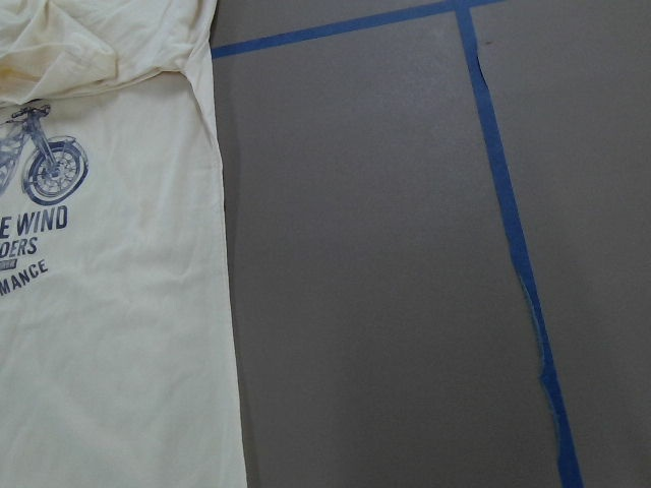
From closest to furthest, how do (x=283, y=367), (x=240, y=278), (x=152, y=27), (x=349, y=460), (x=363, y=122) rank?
1. (x=349, y=460)
2. (x=283, y=367)
3. (x=240, y=278)
4. (x=363, y=122)
5. (x=152, y=27)

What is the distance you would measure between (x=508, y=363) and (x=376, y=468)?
0.090 m

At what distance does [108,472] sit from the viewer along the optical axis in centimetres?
26.9

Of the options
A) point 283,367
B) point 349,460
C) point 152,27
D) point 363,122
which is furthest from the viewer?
point 152,27

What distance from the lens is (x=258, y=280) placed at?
0.964ft

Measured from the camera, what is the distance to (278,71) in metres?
0.342

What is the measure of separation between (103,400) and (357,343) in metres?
0.157

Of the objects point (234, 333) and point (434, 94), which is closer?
point (234, 333)

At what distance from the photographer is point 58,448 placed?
0.911 feet

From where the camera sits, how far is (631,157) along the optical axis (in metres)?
0.280

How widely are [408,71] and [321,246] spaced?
0.137 m

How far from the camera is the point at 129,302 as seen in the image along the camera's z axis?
30.1 cm

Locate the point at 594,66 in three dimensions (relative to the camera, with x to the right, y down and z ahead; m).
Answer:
(0.173, -0.114, 0.302)

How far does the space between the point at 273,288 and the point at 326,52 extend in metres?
0.176

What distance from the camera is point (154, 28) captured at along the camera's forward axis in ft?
1.213

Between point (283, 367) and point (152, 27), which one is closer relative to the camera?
point (283, 367)

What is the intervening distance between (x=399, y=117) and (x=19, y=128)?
0.949 ft

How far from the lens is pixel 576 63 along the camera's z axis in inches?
12.00

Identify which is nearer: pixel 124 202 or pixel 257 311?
pixel 257 311

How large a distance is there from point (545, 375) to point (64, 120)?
37.1cm

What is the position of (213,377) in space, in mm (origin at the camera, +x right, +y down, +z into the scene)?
(-67, 80, 278)

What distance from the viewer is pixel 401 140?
30.8 cm

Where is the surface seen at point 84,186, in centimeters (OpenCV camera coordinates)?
(-17.2, -4.0, 33.4)
